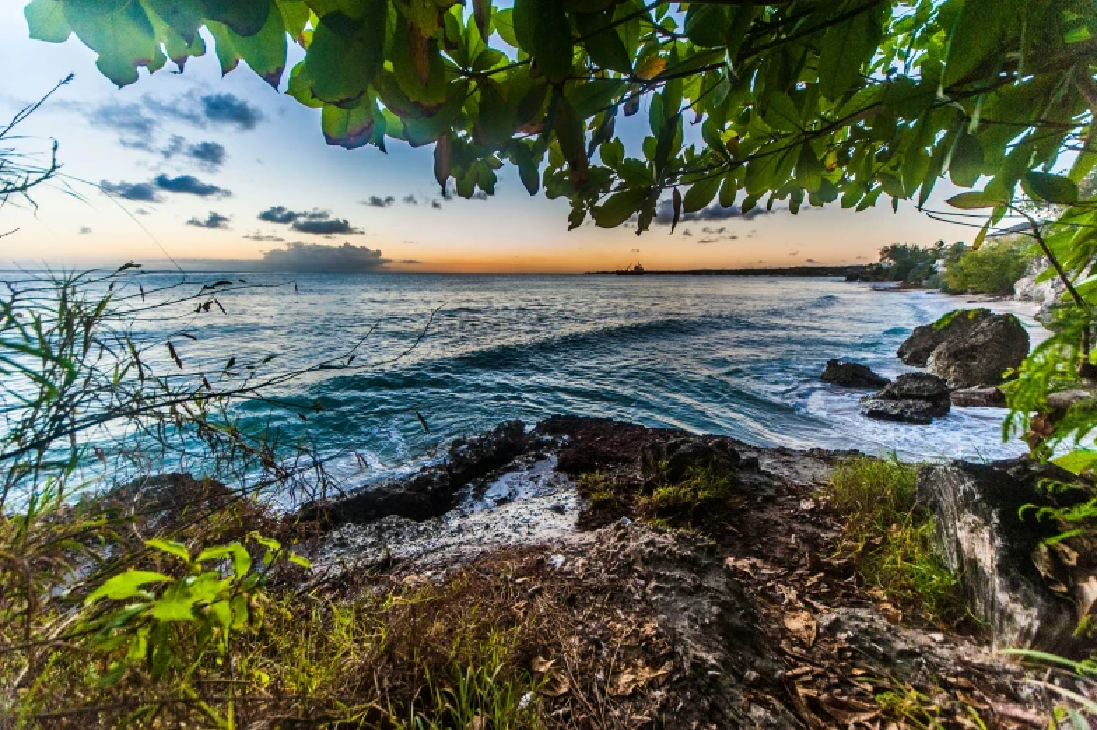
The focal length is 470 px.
is pixel (838, 72) nearer to camera compared to the rock located at (996, 553)
Answer yes or no.
Answer:
yes
Estimate the camera's range to pixel (1051, 578).
Answer:
roughly 172.6cm
Camera-to-pixel (417, 80) range?
Answer:
roughly 86.6cm
Camera-to-pixel (423, 17) range?
Answer:
roughly 84.9cm
Estimate, in the real 3D scene, the distance from pixel (1051, 578) to the rock located at (996, 553).
Answer:
roughly 15.4cm
In the actual world, pixel (423, 17) is how far from pixel (417, 80)?
Answer:
roughly 10.6cm
